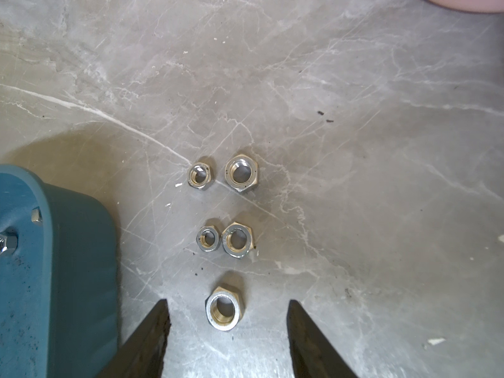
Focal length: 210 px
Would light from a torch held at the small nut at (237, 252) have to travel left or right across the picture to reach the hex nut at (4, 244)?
left

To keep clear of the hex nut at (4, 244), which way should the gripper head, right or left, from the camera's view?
right

